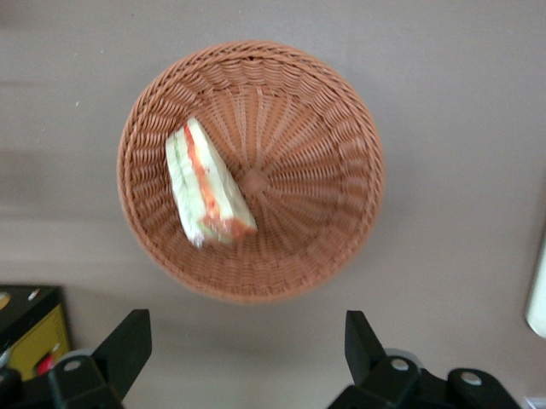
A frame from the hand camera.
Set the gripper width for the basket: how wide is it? ~0.289 meters
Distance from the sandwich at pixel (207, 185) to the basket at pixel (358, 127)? ~0.170 meters
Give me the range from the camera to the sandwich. ~0.315 meters
